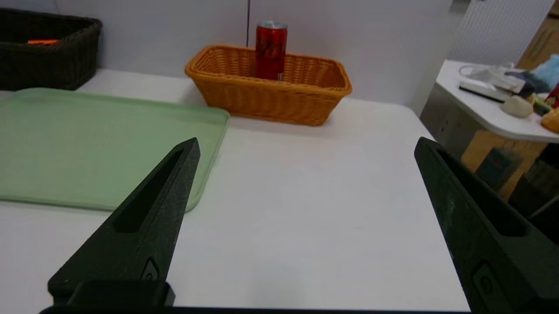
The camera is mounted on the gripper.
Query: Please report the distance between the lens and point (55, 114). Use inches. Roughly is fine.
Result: 18 inches
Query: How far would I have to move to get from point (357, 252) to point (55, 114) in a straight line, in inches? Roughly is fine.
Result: 20 inches
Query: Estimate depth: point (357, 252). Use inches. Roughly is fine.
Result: 12 inches
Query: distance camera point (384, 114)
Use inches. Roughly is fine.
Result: 25 inches
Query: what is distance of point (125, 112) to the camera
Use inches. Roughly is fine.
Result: 20 inches
